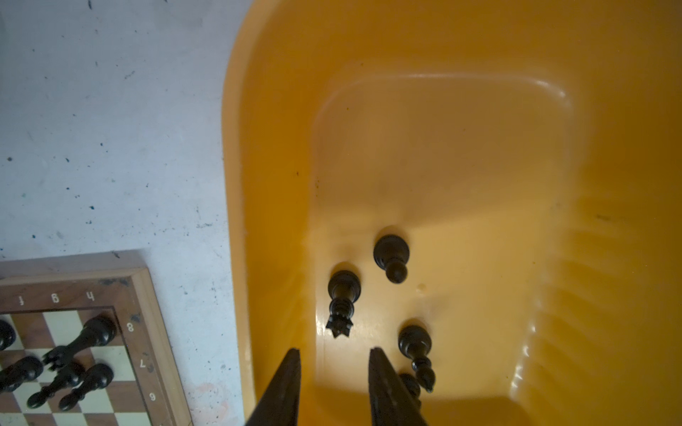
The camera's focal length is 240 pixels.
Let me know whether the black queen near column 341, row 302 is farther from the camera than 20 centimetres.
no
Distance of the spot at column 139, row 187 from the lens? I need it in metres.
0.146 metres
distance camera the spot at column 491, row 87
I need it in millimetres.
115 millimetres
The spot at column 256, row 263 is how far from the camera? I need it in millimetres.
86 millimetres
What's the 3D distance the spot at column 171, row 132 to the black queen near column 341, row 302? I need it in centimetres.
13.1 centimetres
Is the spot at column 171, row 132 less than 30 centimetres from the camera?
yes
